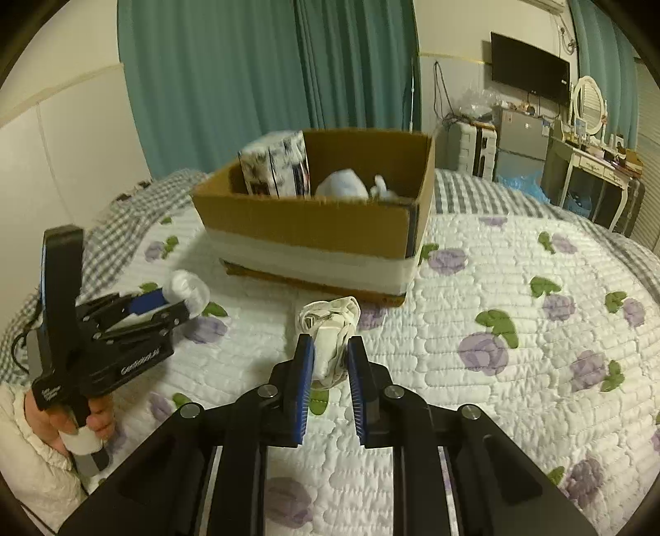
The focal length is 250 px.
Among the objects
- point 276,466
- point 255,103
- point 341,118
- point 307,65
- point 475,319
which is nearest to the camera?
point 276,466

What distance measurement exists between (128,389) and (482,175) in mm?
1889

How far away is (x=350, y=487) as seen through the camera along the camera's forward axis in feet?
0.423

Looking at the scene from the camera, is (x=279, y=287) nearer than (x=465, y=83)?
Yes

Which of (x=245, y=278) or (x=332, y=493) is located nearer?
(x=332, y=493)

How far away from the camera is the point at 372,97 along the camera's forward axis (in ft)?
5.304

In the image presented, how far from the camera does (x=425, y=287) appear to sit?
0.244m

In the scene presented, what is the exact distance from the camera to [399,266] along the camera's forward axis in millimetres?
192

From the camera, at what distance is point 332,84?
161.7 centimetres

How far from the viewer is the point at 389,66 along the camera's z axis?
1.419 meters

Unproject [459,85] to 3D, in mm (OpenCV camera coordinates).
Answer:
(958, -1418, 1297)

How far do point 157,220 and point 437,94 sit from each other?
6.522ft

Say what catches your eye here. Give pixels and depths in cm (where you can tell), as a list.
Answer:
- patterned pack [276, 165]: 24.9 cm
- cream rolled cloth [330, 330]

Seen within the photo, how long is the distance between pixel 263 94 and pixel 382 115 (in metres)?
0.987

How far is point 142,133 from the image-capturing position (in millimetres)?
578

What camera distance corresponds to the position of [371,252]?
0.188 metres

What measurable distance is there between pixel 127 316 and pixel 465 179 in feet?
1.672

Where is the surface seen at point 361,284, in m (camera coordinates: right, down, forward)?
(0.027, 0.007, 0.220)
